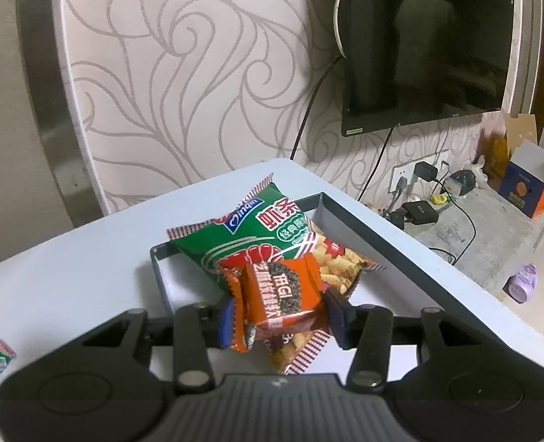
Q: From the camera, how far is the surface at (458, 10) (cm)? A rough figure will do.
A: I'd say 50 centimeters.
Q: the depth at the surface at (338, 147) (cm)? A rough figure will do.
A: Around 66 centimeters.
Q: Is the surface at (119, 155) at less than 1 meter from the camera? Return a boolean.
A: True
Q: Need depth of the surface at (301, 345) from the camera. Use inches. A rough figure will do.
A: Around 6 inches.
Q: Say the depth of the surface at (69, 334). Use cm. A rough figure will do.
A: 20 centimeters or so.
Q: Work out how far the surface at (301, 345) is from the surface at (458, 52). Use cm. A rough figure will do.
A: That's roughly 83 centimeters.
